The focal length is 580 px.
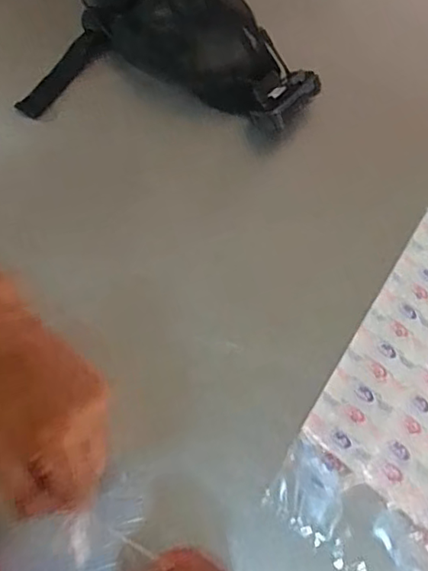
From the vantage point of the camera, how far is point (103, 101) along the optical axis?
2.417 feet

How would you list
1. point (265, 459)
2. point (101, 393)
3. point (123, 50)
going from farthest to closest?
point (123, 50), point (265, 459), point (101, 393)

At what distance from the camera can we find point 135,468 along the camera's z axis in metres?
0.590

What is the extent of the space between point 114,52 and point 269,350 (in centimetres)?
43.8

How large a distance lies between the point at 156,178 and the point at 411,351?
353mm

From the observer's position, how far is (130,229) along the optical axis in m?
0.689

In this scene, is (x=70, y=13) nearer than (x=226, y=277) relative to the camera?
No

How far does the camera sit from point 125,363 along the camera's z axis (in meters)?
0.619

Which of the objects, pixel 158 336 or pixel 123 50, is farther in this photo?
pixel 123 50

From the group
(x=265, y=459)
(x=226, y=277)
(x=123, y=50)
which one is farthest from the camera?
(x=123, y=50)

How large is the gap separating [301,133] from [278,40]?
201mm

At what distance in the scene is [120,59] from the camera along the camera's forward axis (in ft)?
2.434

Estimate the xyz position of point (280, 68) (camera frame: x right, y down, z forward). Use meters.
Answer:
(0.093, -0.301, 0.757)

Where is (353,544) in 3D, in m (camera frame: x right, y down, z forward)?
(0.121, 0.213, 0.578)

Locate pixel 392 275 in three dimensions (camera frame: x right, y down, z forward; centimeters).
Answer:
(20.2, -1.7, 67.3)

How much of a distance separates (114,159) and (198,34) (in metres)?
0.204

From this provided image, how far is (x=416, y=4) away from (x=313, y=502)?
74.7cm

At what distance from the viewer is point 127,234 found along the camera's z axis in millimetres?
685

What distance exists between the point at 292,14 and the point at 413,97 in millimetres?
238

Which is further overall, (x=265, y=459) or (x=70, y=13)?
(x=70, y=13)

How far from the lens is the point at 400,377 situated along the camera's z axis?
0.633 metres

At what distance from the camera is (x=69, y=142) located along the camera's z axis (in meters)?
0.719

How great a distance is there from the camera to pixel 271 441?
23.80 inches
